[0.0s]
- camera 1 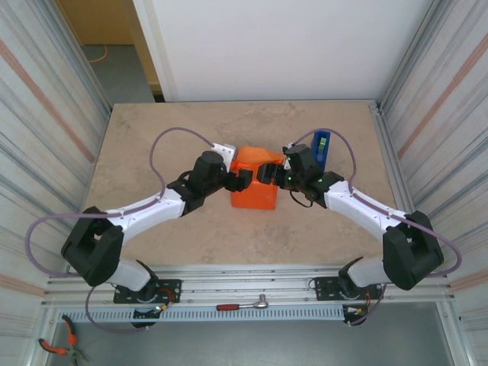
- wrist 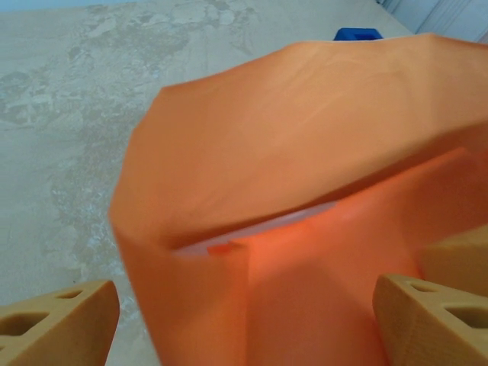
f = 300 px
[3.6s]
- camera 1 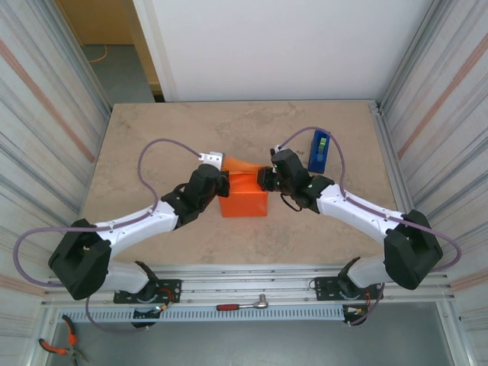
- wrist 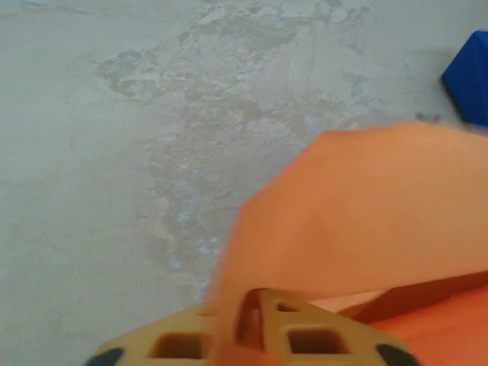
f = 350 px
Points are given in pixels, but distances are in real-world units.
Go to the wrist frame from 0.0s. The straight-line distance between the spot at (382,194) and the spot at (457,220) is 35 millimetres.
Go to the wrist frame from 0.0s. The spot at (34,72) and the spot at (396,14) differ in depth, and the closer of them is the spot at (34,72).
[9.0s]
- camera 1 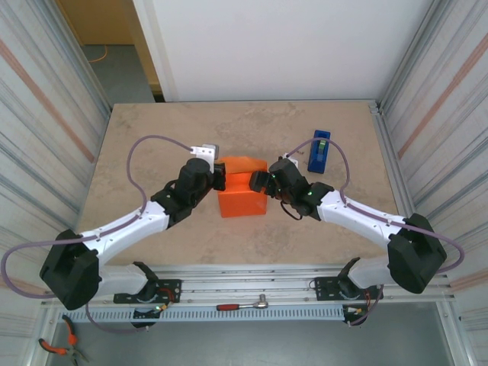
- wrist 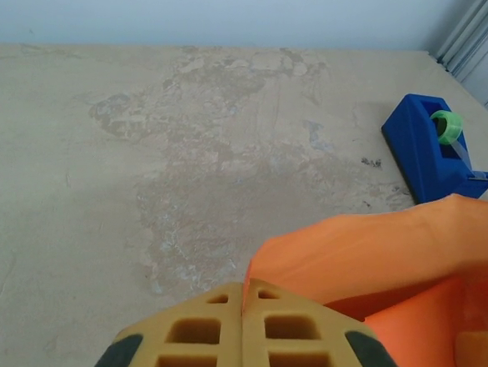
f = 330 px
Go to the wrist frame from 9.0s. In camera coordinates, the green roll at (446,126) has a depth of 393 millimetres.
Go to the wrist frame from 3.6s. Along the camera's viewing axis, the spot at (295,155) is 325 millimetres out.
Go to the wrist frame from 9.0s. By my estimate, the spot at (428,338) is 140 millimetres from the camera.
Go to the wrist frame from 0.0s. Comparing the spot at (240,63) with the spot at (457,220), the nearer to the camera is the spot at (457,220).
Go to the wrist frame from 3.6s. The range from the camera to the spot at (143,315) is 230 millimetres.
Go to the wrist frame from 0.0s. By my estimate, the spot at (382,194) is 115 millimetres from the camera.
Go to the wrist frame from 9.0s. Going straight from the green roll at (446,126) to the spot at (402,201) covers 105 millimetres.
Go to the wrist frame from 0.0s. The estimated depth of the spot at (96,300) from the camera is 82 millimetres.
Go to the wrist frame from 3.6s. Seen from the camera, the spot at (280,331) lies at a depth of 70 millimetres.
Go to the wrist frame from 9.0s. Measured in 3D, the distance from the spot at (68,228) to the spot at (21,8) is 363 millimetres.
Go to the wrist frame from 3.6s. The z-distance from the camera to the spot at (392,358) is 60 millimetres.
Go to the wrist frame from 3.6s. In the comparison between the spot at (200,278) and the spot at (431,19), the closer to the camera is the spot at (200,278).
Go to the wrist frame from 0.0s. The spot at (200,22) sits 431 millimetres from the camera.
